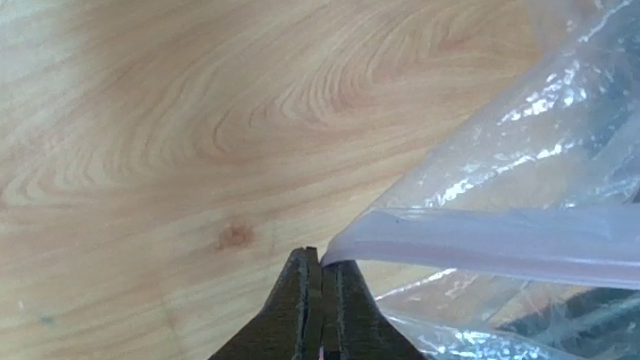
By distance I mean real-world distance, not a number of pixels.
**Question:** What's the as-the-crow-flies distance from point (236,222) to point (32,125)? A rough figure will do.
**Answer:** 9 centimetres

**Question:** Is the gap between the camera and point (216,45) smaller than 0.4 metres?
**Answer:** Yep

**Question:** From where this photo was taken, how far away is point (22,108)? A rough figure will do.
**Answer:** 28 centimetres

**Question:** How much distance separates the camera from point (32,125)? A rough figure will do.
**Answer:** 28 centimetres

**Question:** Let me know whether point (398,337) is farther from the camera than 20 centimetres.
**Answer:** Nope

